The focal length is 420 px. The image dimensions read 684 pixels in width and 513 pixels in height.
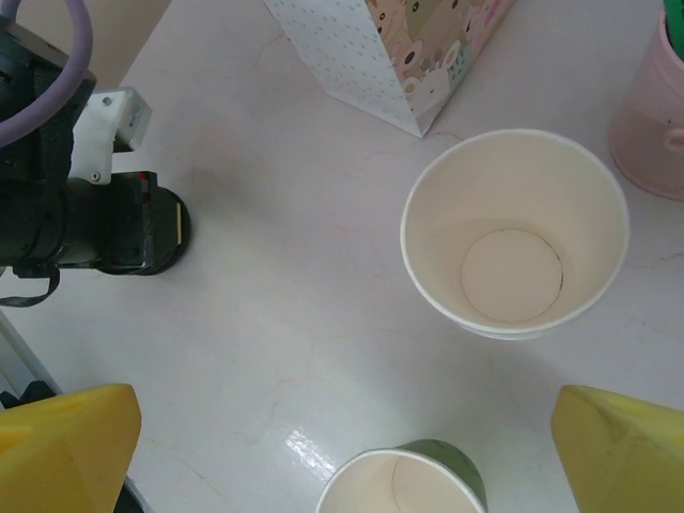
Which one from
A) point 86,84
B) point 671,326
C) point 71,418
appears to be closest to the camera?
point 71,418

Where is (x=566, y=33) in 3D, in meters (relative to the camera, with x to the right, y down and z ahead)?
(0.178, -0.175, 0.325)

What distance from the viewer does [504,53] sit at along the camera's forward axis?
0.341 meters

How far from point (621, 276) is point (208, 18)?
1.619ft

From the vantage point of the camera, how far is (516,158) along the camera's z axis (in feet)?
0.619

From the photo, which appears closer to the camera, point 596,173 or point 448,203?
point 596,173

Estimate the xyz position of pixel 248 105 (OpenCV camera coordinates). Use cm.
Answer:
(-9.4, -15.6, 43.1)

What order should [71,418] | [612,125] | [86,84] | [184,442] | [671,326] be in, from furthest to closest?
[184,442]
[612,125]
[671,326]
[86,84]
[71,418]

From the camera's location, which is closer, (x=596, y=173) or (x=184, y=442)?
(x=596, y=173)

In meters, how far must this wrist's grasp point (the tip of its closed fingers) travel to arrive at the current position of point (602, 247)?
0.141

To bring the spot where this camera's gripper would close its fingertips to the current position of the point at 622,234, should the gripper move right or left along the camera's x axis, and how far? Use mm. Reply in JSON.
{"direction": "right", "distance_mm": 104}

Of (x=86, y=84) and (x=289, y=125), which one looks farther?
(x=289, y=125)

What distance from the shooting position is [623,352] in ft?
0.873

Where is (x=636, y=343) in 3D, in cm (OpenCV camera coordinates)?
(18.9, 5.5, 26.5)

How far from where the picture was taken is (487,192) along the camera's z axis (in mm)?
219

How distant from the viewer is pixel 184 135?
1.499 ft

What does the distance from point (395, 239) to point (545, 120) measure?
0.145m

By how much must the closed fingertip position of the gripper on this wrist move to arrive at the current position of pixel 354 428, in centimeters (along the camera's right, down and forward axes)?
(1.0, 9.7, 22.5)

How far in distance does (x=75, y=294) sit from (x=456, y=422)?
42.2 centimetres

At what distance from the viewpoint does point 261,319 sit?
36.9 centimetres

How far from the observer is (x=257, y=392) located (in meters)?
0.355

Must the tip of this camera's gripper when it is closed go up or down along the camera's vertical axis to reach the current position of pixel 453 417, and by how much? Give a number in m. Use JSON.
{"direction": "down", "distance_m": 0.080}

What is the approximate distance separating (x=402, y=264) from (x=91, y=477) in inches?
10.80

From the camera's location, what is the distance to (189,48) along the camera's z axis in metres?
0.486

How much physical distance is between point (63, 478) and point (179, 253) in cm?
37.1

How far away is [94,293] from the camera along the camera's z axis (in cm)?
45.4

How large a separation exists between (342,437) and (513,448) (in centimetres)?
12.2
